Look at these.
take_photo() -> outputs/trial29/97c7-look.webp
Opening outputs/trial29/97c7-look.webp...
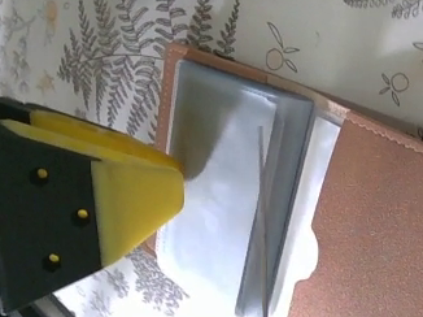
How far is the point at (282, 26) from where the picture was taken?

7 in

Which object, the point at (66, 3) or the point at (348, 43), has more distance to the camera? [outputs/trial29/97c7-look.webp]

the point at (66, 3)

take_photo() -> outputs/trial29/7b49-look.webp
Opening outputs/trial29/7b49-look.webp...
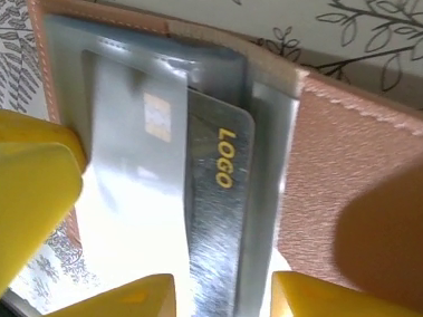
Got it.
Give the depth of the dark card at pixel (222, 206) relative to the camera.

4 in

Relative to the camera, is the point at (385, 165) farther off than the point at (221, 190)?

nope

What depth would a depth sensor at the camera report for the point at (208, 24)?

4 in

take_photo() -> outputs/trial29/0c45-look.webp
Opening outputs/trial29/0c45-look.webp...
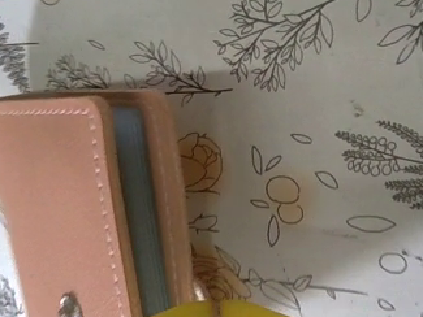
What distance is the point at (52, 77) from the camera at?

6 in

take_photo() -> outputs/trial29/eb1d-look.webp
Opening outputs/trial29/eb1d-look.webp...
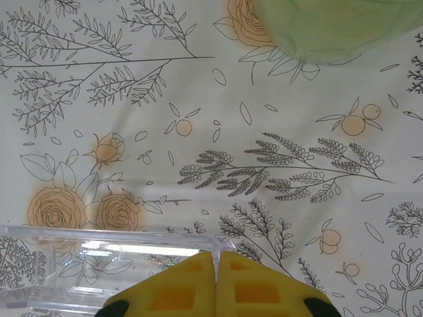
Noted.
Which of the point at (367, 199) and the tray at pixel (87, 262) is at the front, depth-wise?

the point at (367, 199)

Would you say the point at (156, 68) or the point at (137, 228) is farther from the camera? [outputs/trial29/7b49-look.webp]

the point at (137, 228)

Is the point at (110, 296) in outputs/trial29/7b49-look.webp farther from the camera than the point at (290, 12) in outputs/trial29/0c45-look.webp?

nope

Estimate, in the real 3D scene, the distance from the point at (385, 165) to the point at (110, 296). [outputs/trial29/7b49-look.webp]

2 in

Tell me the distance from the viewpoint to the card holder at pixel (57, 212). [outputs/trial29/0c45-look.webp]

5 in

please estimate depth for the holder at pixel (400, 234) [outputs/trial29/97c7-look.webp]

6 in

